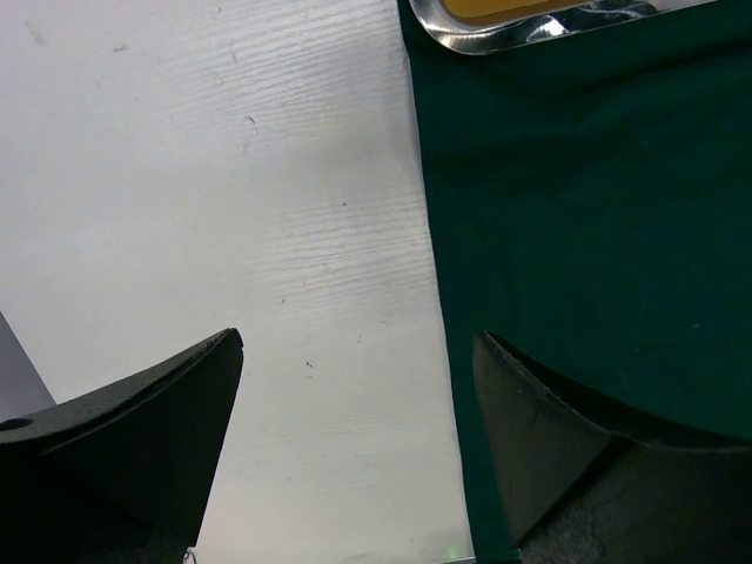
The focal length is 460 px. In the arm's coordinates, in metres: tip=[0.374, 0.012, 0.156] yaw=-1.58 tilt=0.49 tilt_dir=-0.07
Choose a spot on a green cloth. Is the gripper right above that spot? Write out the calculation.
Green cloth: pixel (589, 155)
Going straight down, the gripper lands at: (361, 225)
Gap right in the picture ≈ 0.128 m
Gap up in the picture ≈ 0.043 m
Picture right, in the arm's axes = (cos(yaw), sin(yaw)) = (cos(-1.58), sin(-1.58)) = (-0.009, -1.000)
Picture up, in the arm's axes = (-sin(yaw), cos(yaw)) = (1.000, -0.009)
Move = gap right * picture right + gap up * picture up = 0.128 * (-0.009, -1.000) + 0.043 * (1.000, -0.009) = (0.042, -0.128) m
Target = tip + move = (0.374, 0.012) + (0.042, -0.128) = (0.416, -0.116) m
Length of the move = sqrt(0.042^2 + (-0.128)^2) = 0.135 m
Lined up (within 0.02 m)? 0.135 >= 0.02, so no
